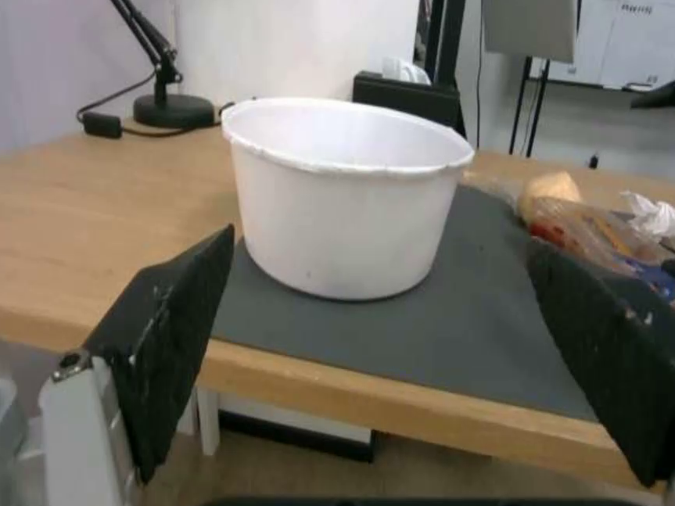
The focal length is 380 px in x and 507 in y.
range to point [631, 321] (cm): 8.0
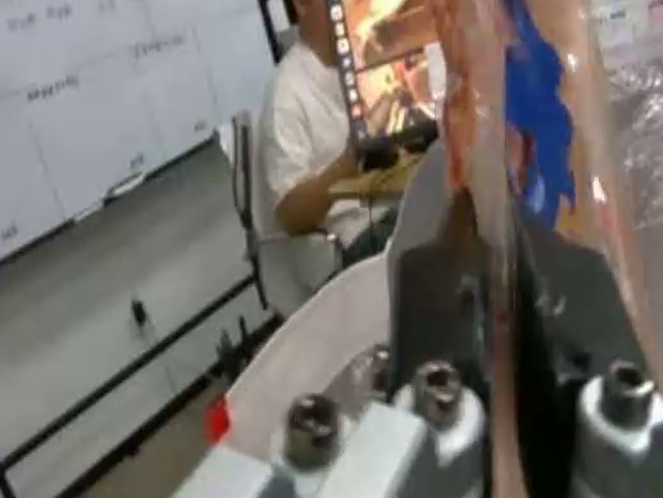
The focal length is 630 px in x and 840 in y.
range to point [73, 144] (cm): 263.3
